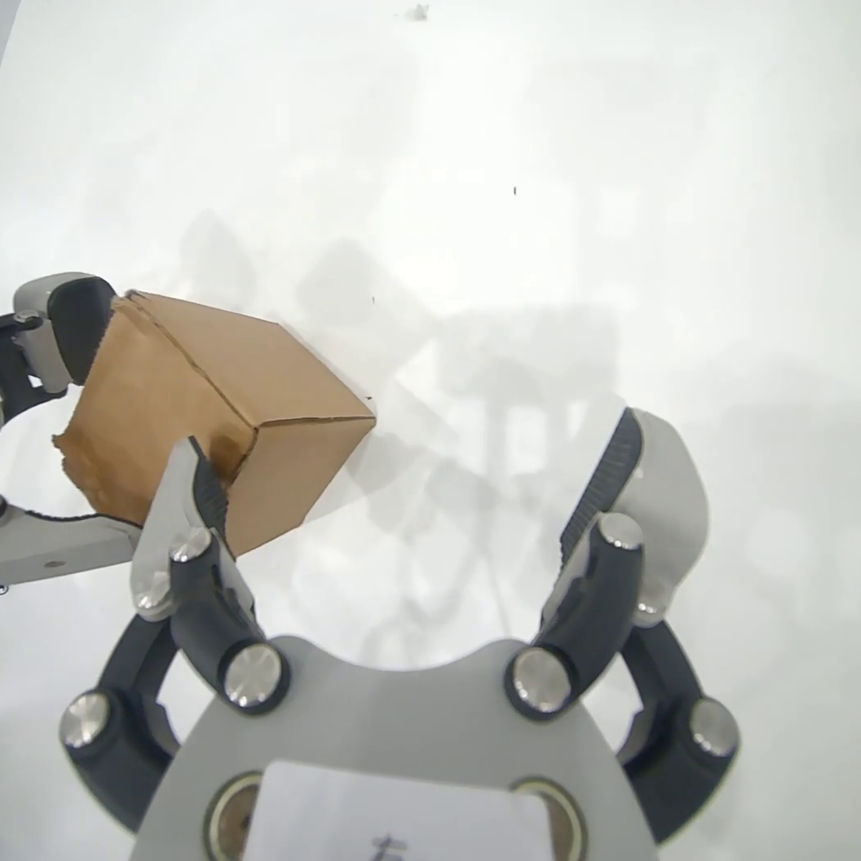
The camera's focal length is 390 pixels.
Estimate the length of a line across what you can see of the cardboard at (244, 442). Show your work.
Real size: about 11.0 cm
Endpoints: (89, 375), (330, 480)
Size in the image = sqrt((330 - 89)^2 + (480 - 375)^2) = 263 px
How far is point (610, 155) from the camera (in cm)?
15.2
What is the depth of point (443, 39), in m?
0.176
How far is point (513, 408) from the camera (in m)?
0.168
